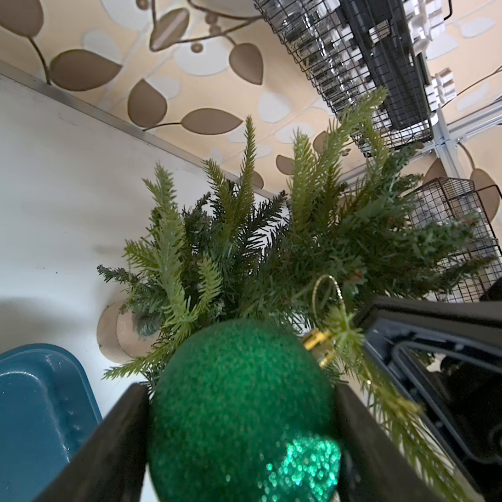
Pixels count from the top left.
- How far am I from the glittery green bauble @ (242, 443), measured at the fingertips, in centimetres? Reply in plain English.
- Straight-line range from the fingertips to the glittery green bauble @ (242, 443): 2.6 cm.
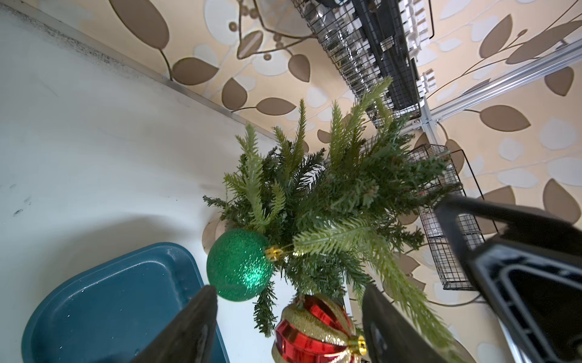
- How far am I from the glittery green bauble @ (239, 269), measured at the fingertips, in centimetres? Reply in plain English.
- Straight-line range from the fingertips to the glittery green bauble @ (239, 269): 7.4 cm.
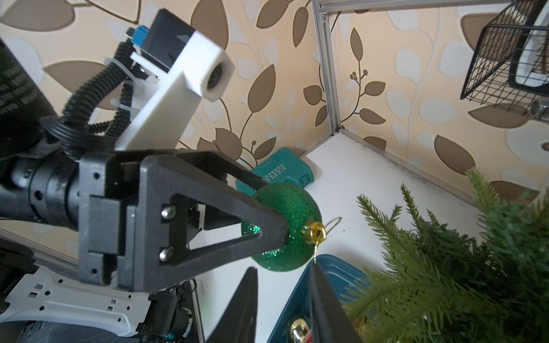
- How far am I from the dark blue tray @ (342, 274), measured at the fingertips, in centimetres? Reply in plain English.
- Straight-line range from the fingertips to the dark blue tray @ (342, 274): 41.2 cm.
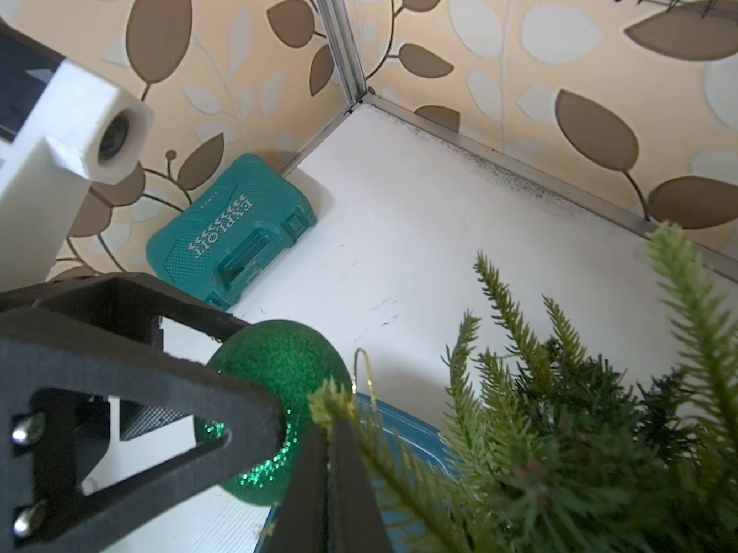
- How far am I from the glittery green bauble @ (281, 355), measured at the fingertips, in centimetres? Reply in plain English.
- Straight-line range from the fingertips to the glittery green bauble @ (281, 355): 3.4 cm.
